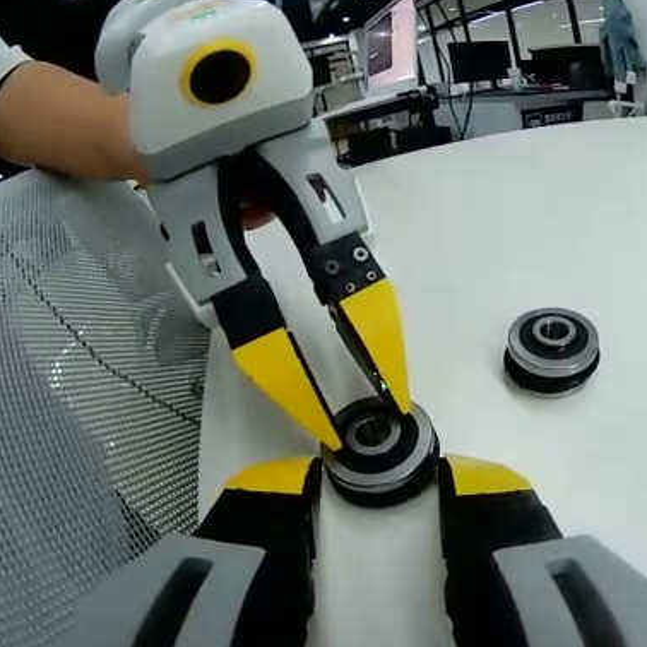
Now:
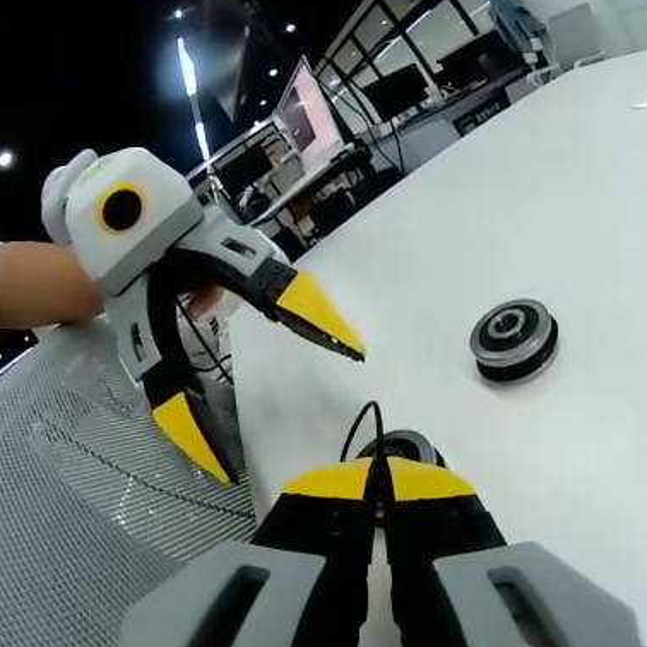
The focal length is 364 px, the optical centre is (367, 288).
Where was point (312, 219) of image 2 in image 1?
[348, 144]
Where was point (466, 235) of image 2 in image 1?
[519, 222]
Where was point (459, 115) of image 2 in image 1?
[530, 107]
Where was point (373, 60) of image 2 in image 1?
[468, 23]
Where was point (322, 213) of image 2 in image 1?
[360, 142]
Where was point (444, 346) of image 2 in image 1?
[471, 325]
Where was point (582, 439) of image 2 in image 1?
[591, 482]
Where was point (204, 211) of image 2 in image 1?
moved
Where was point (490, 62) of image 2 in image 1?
[579, 73]
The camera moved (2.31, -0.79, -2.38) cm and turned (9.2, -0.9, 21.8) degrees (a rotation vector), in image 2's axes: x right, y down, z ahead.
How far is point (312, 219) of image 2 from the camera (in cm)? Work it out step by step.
Same point in image 1: (348, 144)
Lens distortion: too large to triangulate
Depth by eye ≈ 342.4 cm
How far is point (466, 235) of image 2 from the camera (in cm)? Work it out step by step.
Same point in image 1: (519, 222)
Lens distortion: too large to triangulate
Depth by eye ≈ 32.4 cm
